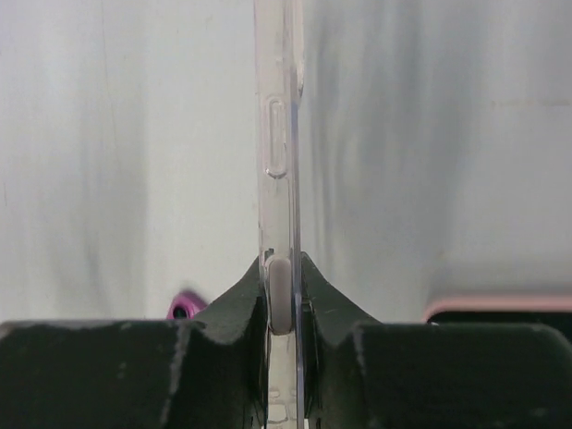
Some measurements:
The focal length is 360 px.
camera-to-spot at pixel <284, 98> distance (cm) ... 10
the spot at pixel <407, 320> depth from viewpoint (cm) ... 18
the spot at pixel <364, 316> ↔ the spot at pixel <407, 320> distance (cm) ... 11
deeper object, the spot at pixel <238, 104> vs the spot at pixel <364, 316> ... spot at pixel <238, 104>
the spot at pixel <378, 236> distance from lens (cm) ... 19
camera range to the spot at pixel <562, 269> (cm) ... 15
